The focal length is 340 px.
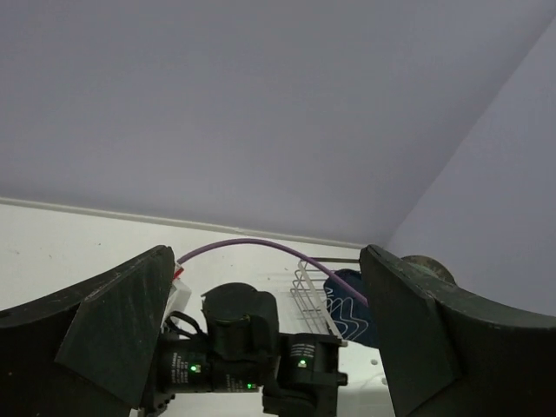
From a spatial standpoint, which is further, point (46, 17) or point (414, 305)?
point (46, 17)

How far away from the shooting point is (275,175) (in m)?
0.883

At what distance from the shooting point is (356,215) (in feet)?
3.539

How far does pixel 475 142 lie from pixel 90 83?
0.980 meters

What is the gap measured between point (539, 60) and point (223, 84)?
2.634ft

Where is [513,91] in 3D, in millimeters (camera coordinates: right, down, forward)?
(625, -326, 900)

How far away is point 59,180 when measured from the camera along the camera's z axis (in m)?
0.717

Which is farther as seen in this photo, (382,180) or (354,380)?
(382,180)

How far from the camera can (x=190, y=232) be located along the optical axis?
33.26 inches

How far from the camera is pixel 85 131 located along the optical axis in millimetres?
672

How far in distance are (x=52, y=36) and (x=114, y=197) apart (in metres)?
0.341

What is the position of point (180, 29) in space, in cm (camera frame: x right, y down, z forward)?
(-18.2, -33.4, 61.1)

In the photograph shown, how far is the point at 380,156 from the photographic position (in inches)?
37.43

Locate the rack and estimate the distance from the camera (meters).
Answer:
(314, 292), 0.714 meters

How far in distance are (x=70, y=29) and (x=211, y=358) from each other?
22.73 inches

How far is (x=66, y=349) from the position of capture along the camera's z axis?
0.250 ft

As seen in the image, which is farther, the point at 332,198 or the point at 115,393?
the point at 332,198

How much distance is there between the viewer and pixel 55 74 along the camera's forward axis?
0.596 metres
